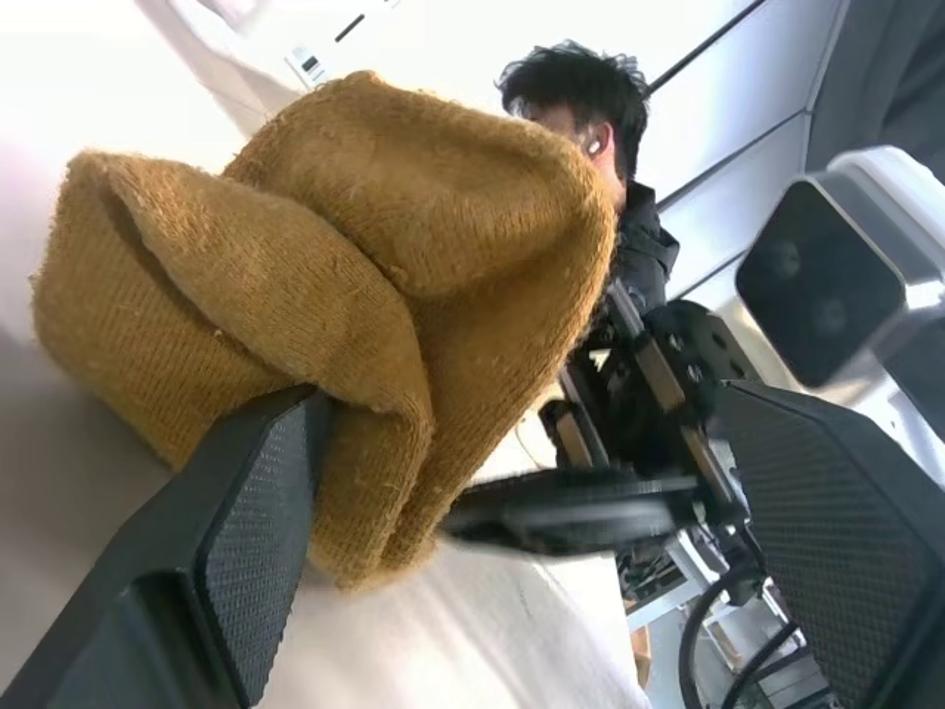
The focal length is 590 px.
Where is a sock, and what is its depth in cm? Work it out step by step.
Location: (369, 250)
Opposite edges: (167, 160), (524, 411)
Apparent size = √((524 − 167)² + (411 − 160)²) = 436 px
True size ≈ 6.5 cm
Distance = focal length × true size ÷ apparent size = 590 × 6.5 ÷ 436 = 8.8 cm
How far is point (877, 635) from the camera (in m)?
0.06
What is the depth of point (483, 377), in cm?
9.6
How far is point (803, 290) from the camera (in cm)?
13.7
